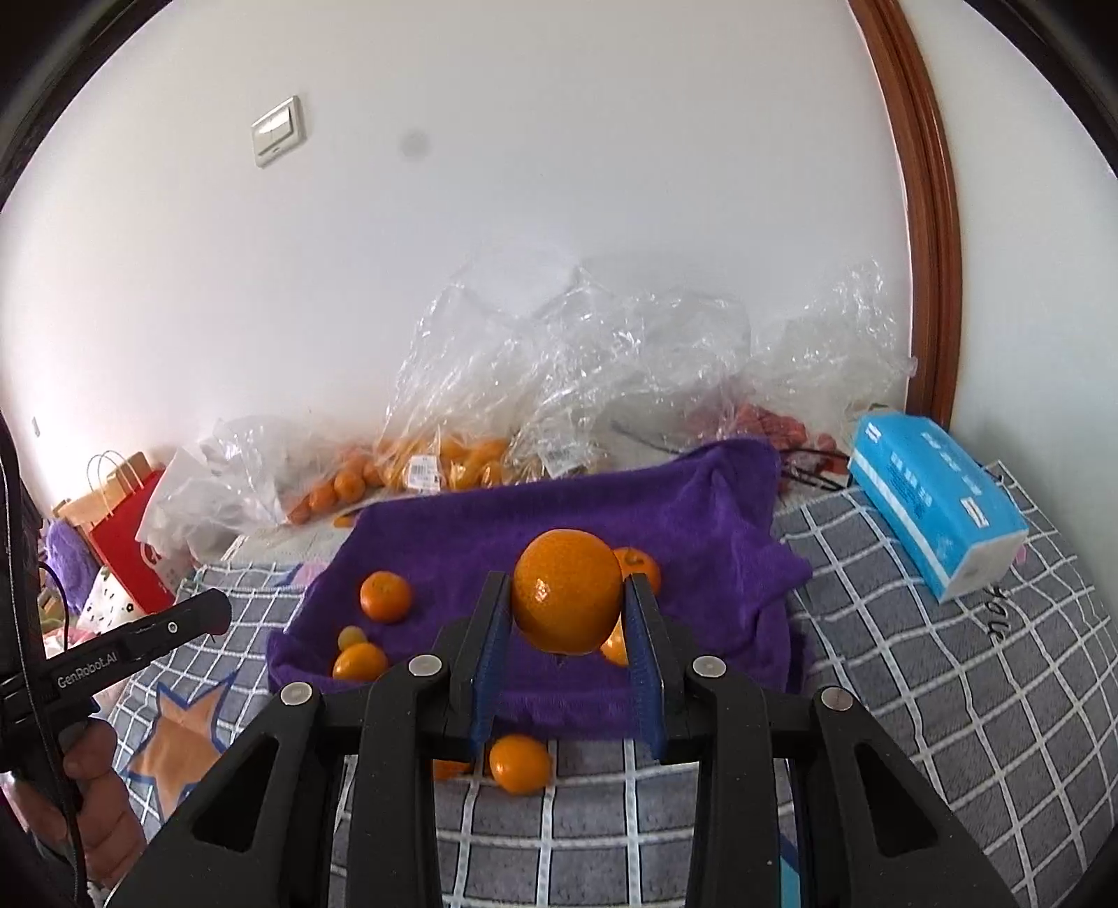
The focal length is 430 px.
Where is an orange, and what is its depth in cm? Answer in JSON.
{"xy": [568, 575], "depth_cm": 10.5}
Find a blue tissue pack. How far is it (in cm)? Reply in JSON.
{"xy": [914, 477], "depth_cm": 22.6}
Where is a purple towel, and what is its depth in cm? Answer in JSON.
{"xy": [700, 512], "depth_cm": 32.3}
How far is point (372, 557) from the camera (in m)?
0.353
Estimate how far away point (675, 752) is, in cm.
6.2
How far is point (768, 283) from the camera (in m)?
0.416
